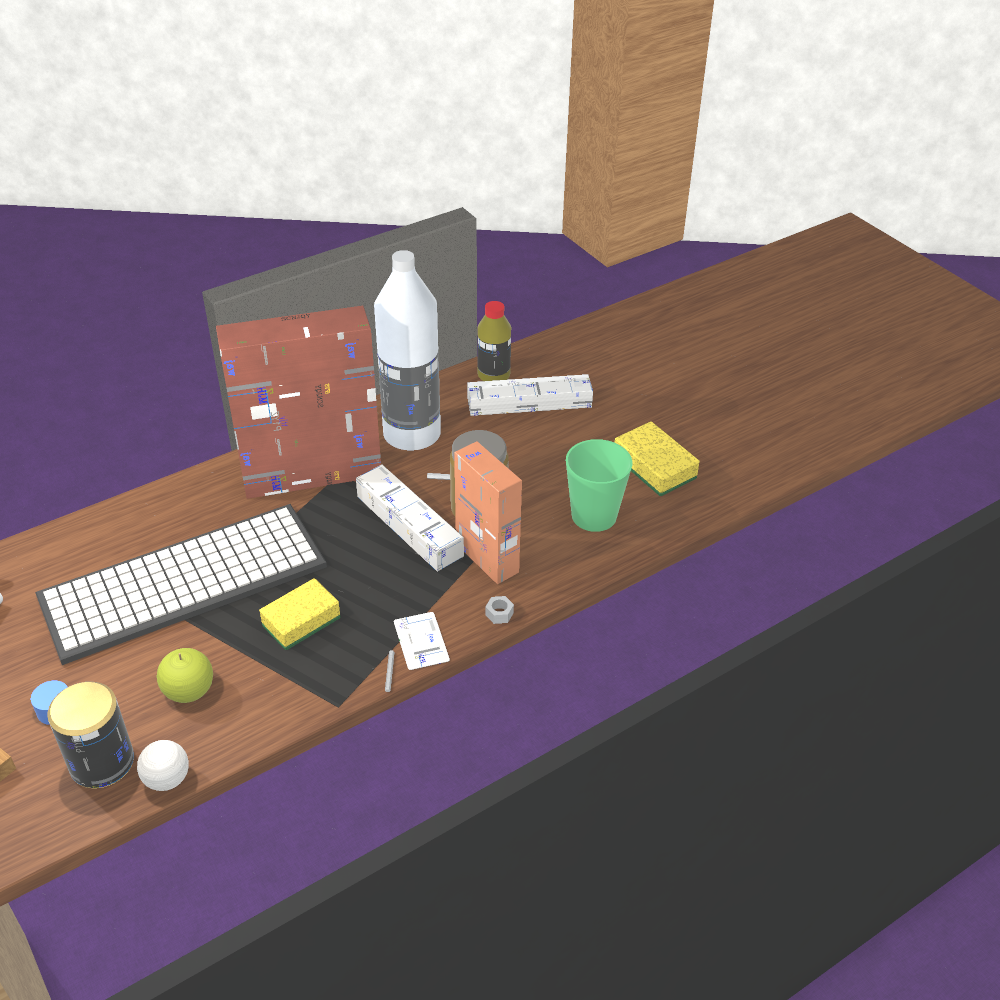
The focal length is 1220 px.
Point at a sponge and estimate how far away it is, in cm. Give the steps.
Position in the image: (300, 614)
Edges: (268, 632), (331, 594)
Apparent size = sqrt((331 - 268)**2 + (632 - 594)**2) = 74 px
Physical size ~ 9.3 cm
Depth = focal length * physical size / apparent size = 1220 * 9.3 / 74 = 153.3 cm
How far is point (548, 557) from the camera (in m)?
1.67
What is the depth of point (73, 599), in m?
1.58
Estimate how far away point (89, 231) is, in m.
4.04
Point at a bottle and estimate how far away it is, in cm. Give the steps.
Position in the image: (494, 344)
Edges: (494, 301), (494, 380)
Apparent size = 380 - 301 = 79 px
Physical size ~ 13.1 cm
Depth = focal length * physical size / apparent size = 1220 * 13.1 / 79 = 202.3 cm
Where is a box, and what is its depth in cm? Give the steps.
Position in the image: (410, 517)
Edges: (396, 531), (423, 502)
Apparent size = sqrt((423 - 396)**2 + (531 - 502)**2) = 40 px
Physical size ~ 5.5 cm
Depth = focal length * physical size / apparent size = 1220 * 5.5 / 40 = 167.8 cm
